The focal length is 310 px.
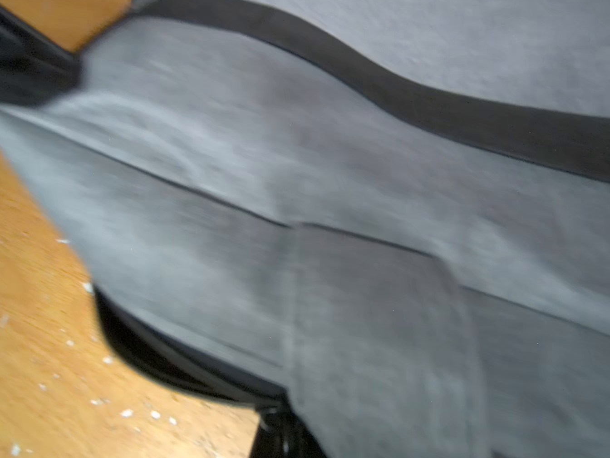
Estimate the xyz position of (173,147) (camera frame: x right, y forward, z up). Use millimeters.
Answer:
(-35, 78, 20)

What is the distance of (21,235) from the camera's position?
0.792ft

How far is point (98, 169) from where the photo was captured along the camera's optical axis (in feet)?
0.24

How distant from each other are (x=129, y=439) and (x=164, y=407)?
0.03 meters

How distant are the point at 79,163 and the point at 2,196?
11.49 inches

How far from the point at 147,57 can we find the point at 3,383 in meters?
0.26

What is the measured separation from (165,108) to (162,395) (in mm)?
182

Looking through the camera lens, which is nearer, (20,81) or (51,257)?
(20,81)

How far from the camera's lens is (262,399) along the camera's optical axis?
0.244ft

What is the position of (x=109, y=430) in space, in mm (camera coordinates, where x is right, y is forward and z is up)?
(-128, 186, -122)

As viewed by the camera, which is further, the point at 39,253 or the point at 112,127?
the point at 39,253

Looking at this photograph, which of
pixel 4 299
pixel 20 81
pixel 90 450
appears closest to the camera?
pixel 20 81

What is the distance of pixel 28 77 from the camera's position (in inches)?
2.87

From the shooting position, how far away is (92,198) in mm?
71

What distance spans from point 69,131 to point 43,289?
0.718 ft

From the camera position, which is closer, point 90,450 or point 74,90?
point 74,90

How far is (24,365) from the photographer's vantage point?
0.20 meters

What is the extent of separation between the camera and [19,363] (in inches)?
8.03

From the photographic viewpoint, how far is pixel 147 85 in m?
0.08

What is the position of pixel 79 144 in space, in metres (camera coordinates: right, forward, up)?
(-0.059, 0.075, 0.021)

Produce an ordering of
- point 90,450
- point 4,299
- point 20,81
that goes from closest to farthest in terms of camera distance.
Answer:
1. point 20,81
2. point 90,450
3. point 4,299

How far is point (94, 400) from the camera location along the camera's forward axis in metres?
0.19

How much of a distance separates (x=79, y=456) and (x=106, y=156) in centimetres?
20.9
